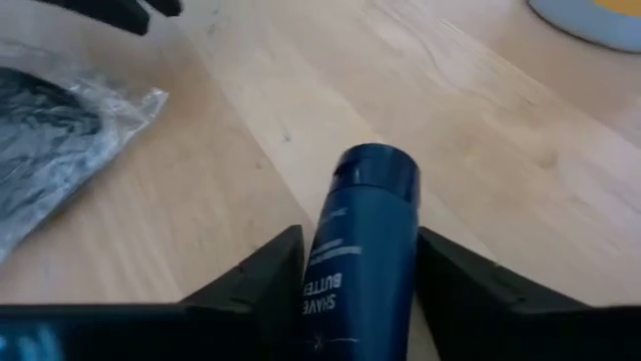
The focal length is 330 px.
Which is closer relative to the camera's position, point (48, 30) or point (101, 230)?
point (101, 230)

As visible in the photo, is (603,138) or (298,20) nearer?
(603,138)

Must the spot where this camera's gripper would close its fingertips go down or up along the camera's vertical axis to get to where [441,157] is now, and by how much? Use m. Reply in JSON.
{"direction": "up", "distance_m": 0.028}

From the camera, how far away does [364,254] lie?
8.0 centimetres

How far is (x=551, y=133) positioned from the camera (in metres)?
0.136

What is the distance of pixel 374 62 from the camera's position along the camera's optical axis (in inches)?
6.16

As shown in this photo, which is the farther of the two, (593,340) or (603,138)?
(603,138)

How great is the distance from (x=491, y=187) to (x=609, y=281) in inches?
1.75

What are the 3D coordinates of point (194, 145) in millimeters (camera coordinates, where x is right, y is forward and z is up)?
(-49, 124, 14)

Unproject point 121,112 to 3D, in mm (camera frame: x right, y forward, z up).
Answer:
(-82, 132, 29)

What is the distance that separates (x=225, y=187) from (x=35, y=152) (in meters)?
0.068

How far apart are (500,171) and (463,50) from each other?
0.247 feet

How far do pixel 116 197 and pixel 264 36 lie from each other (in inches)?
4.05

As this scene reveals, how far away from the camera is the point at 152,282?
9.6cm

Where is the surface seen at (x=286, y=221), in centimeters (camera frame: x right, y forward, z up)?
(-1.2, 10.9, -1.2)

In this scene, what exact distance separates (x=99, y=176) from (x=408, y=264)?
4.23 inches

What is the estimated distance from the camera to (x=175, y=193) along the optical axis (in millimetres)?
113

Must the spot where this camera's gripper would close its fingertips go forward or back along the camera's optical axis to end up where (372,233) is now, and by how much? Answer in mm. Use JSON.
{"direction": "back", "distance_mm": 27}

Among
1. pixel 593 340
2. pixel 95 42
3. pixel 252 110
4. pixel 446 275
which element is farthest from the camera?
pixel 95 42

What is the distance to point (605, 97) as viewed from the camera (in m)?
0.150

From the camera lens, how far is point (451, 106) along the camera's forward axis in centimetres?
14.2

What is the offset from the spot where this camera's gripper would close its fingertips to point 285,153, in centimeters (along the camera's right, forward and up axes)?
(-2.5, 1.5, 3.0)

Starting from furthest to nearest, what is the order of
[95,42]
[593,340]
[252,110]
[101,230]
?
1. [95,42]
2. [252,110]
3. [101,230]
4. [593,340]

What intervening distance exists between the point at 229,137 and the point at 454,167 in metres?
0.086

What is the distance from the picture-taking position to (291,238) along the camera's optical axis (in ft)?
0.311

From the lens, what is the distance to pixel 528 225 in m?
0.112

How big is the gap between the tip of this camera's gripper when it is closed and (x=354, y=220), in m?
0.026
